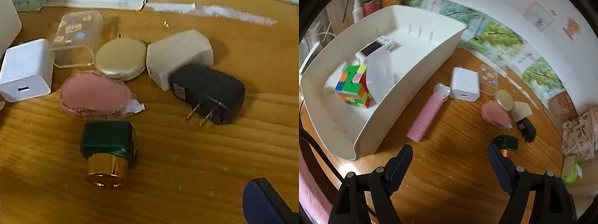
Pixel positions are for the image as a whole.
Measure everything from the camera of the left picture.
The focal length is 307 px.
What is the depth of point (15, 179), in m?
0.26
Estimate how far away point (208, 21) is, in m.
0.32
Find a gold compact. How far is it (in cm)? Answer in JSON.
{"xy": [120, 58], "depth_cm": 29.4}
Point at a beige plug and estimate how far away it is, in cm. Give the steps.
Location: (179, 55)
Opposite edges: (148, 73), (208, 39)
Span in the image = sqrt((208 - 148)**2 + (73 - 39)**2) = 69 px
Actual span ~ 6.3 cm
Distance from the camera = focal length * actual span / span in the image = 307 * 6.3 / 69 = 28.0 cm
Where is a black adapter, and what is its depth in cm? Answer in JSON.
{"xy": [209, 92], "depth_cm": 23.5}
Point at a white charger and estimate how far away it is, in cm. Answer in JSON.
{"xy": [26, 70], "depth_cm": 29.6}
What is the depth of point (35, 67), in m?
0.29
